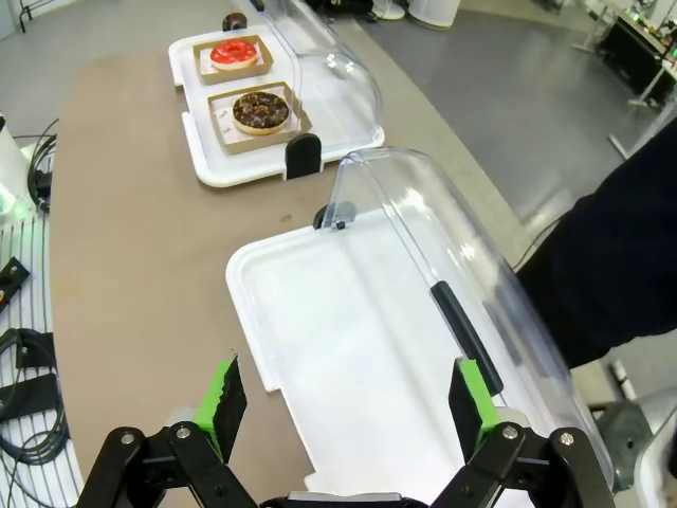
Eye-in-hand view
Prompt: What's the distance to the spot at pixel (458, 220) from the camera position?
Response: Close to 338 mm.

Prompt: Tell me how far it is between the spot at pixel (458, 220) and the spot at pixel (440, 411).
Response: That's roughly 234 mm.

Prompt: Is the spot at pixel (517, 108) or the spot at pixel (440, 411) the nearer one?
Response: The nearer one is the spot at pixel (440, 411).

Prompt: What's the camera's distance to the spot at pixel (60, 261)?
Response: That's 441 mm.

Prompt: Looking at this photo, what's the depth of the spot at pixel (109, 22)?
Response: 2035 mm.

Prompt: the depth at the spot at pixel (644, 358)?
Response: 1519 mm.

